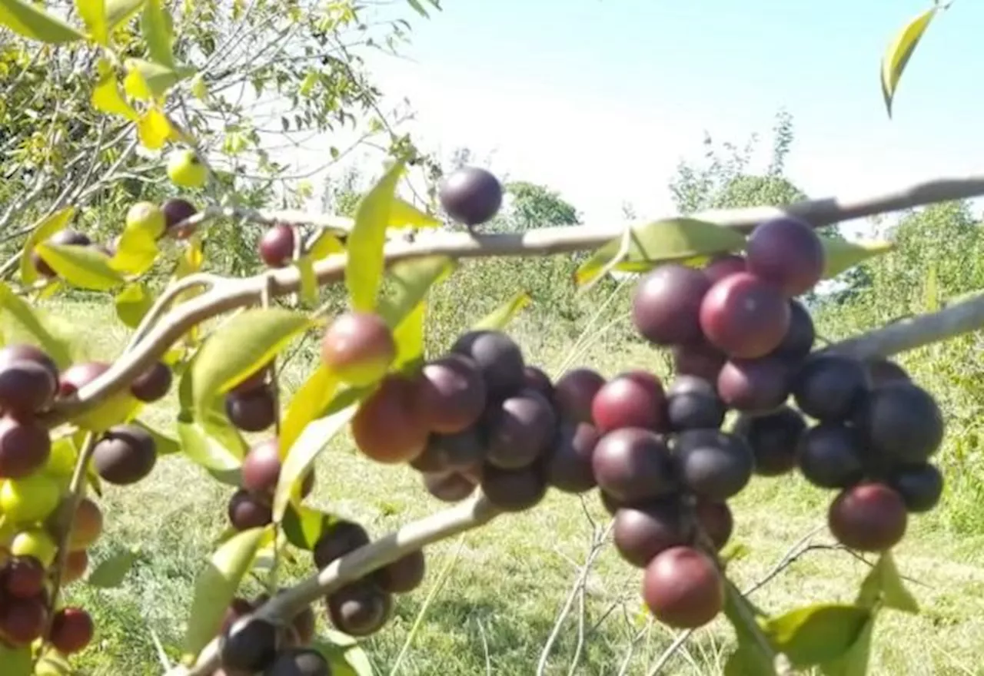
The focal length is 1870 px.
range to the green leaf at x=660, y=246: 32.8 centimeters
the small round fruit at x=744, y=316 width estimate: 1.5 centimeters
